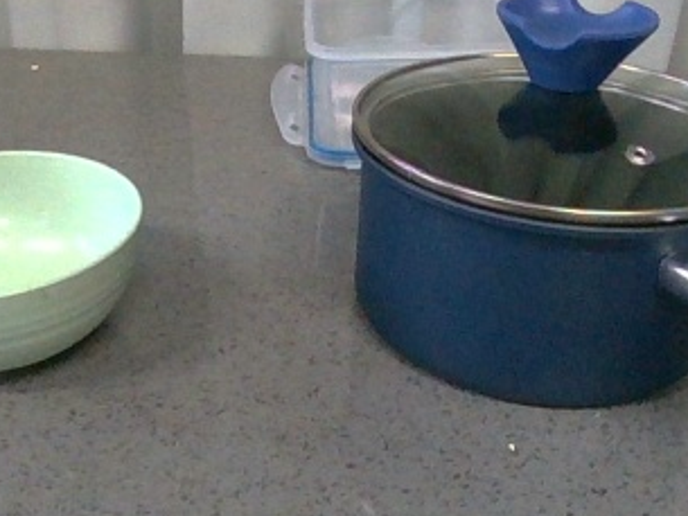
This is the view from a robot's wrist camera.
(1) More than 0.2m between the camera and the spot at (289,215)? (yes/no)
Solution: Yes
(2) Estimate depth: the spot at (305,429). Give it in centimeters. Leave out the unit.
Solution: 33.8
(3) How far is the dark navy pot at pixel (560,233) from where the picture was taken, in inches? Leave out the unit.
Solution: 12.2
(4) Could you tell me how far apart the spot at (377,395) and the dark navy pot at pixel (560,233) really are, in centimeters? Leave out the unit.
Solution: 9.9
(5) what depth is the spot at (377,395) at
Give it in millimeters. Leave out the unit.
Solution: 359
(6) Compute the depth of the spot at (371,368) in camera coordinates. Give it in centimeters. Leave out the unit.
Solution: 37.3
